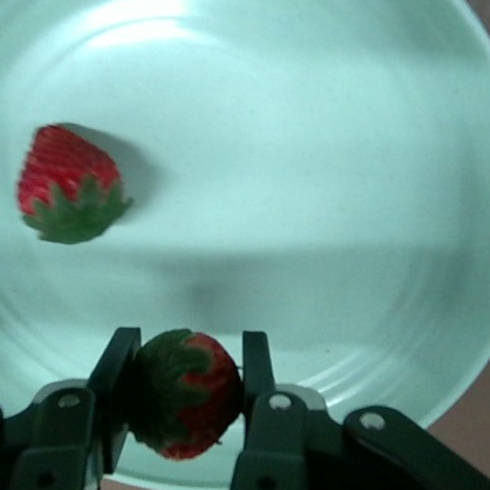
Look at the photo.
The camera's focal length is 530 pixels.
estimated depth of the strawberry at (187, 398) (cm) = 13
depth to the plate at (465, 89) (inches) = 5
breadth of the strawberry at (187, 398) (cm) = 3
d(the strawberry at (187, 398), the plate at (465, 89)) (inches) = 4
